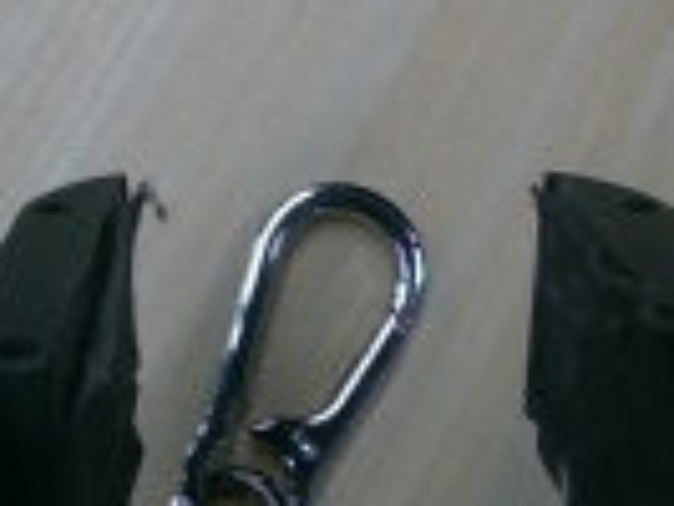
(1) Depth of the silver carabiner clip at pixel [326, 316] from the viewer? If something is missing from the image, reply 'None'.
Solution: Approx. 139 mm.
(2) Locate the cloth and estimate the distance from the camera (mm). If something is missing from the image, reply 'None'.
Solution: None
